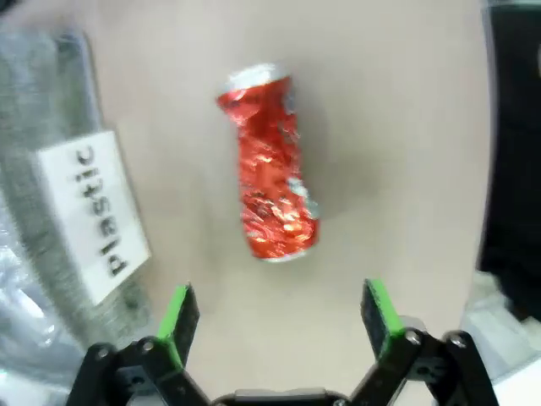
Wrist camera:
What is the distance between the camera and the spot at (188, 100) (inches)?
8.3 in
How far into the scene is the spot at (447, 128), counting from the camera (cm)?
22.5 cm
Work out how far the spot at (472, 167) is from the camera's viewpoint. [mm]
238 mm
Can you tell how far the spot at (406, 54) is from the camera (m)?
0.203 m
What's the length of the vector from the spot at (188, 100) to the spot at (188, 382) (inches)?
7.5 in
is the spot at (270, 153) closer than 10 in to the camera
yes
